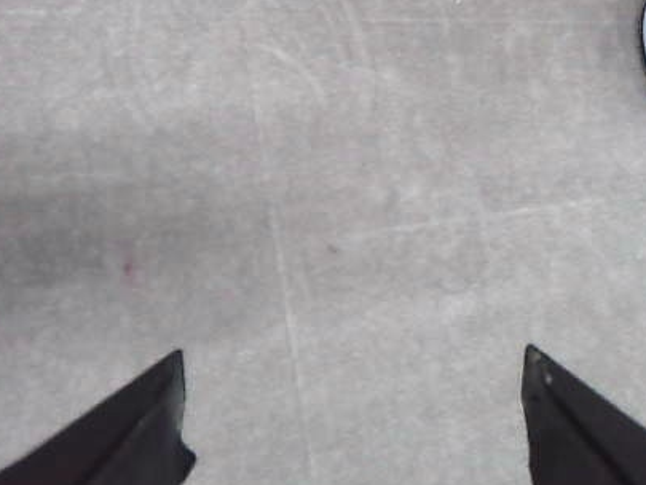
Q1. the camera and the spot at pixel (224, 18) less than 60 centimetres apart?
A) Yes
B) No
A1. A) Yes

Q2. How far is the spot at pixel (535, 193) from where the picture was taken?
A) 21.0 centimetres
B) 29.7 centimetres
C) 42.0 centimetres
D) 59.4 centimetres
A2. B) 29.7 centimetres

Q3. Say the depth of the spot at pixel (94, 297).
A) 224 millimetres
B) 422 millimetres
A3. A) 224 millimetres

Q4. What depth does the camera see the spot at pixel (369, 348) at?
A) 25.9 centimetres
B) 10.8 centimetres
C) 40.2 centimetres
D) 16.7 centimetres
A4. A) 25.9 centimetres

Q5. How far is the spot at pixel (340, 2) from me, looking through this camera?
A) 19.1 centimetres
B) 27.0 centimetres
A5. B) 27.0 centimetres

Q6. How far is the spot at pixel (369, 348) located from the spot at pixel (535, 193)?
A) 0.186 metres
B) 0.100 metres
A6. B) 0.100 metres

